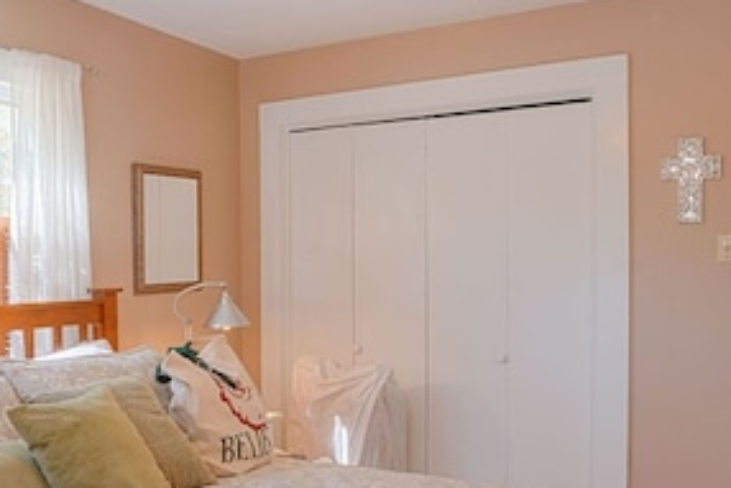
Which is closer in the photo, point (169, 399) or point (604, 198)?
point (169, 399)

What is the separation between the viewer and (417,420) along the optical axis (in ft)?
12.7

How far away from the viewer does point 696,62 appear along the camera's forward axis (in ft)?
11.3

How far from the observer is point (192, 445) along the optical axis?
2.35 metres

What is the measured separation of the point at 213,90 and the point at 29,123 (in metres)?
1.36

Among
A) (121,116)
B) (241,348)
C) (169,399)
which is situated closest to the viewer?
(169,399)

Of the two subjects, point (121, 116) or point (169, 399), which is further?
point (121, 116)

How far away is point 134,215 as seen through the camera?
3.47 metres

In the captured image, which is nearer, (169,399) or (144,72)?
(169,399)

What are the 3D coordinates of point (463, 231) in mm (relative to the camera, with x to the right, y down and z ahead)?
(438, -53, 3829)

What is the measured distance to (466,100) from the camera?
379cm

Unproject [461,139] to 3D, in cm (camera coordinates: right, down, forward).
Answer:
(43, -48, 386)

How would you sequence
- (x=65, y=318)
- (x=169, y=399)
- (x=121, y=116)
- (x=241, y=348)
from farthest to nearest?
(x=241, y=348), (x=121, y=116), (x=65, y=318), (x=169, y=399)

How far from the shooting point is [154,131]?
3639 mm

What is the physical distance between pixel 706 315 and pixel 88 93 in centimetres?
268

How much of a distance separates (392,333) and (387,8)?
152 centimetres

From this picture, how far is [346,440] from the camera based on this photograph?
3.50m

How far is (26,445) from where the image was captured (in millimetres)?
1859

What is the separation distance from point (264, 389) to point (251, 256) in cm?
72

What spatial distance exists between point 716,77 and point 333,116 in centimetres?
167

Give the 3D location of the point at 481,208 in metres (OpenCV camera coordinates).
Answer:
(0.51, -0.16, 3.81)

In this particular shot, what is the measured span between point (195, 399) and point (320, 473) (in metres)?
0.45

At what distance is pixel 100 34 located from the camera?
334 centimetres
